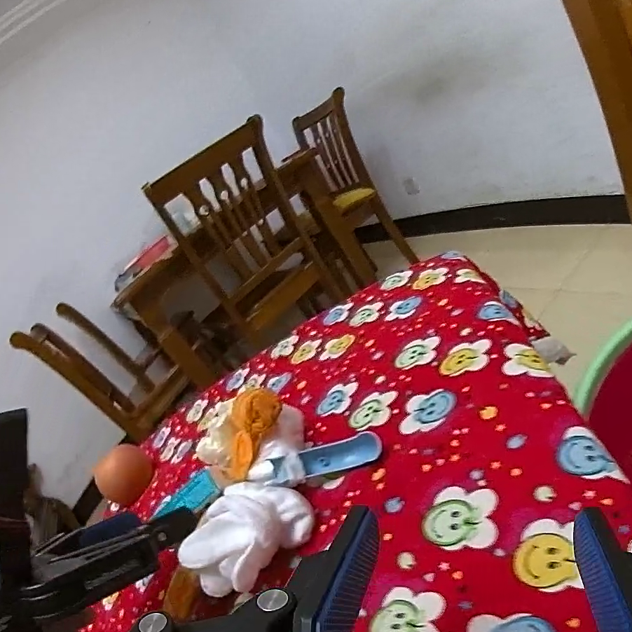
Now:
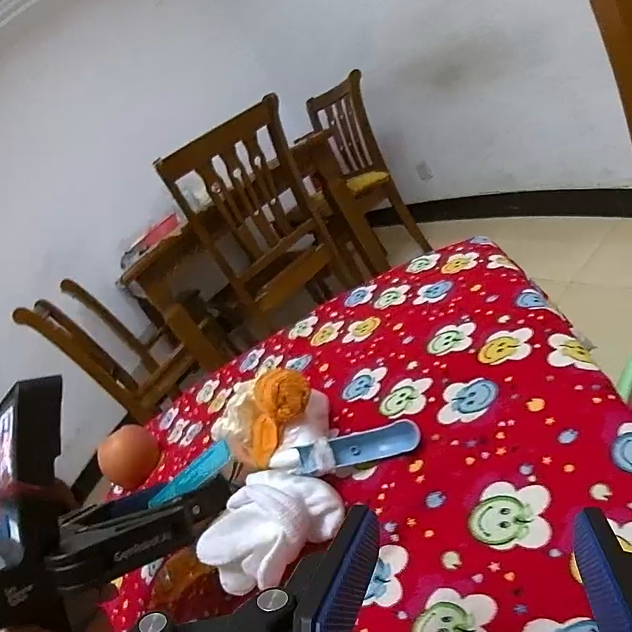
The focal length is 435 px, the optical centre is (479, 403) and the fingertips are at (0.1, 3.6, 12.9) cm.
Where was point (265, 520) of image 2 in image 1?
[240, 527]
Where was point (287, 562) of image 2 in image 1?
[261, 566]
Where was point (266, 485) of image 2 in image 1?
[242, 496]
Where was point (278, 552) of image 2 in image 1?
[251, 556]
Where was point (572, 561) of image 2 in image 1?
[516, 560]
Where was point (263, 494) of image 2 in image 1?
[237, 503]
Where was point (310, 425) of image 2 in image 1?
[285, 439]
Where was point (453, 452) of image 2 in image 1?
[412, 460]
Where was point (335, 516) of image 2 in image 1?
[304, 522]
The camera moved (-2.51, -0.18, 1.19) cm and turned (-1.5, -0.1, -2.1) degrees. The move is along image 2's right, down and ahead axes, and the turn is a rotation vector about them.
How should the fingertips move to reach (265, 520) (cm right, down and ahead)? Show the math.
In image 1: (240, 527)
Lens distortion: too large to triangulate
Estimated depth ≈ 19.0 cm
Right of the camera ≈ -10.6 cm
Down from the camera ≈ 5.8 cm
Offset = (right, down, depth) - fingertips = (-10.6, 5.8, 19.0) - (0.1, 3.6, 12.9) = (-10.7, 2.2, 6.1) cm
Is that point where the fingertips would close? no
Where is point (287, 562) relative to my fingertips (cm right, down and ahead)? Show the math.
In image 1: (261, 566)
Lens distortion: too large to triangulate
Estimated depth ≈ 18.9 cm
Right of the camera ≈ -9.5 cm
Down from the camera ≈ 7.9 cm
Offset = (right, down, depth) - fingertips = (-9.5, 7.9, 18.9) - (0.1, 3.6, 12.9) = (-9.6, 4.3, 6.0) cm
Is that point where the fingertips would close? no
